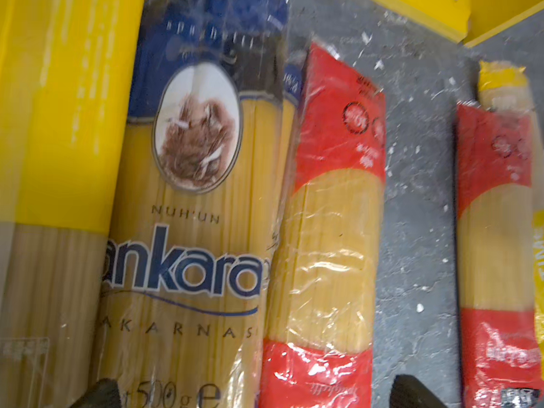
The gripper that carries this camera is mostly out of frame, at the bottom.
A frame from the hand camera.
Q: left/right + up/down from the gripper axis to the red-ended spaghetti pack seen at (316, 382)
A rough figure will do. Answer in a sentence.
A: Go 4cm right and 7cm down.
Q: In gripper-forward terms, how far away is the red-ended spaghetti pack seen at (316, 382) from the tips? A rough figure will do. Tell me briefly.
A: 6cm or so.
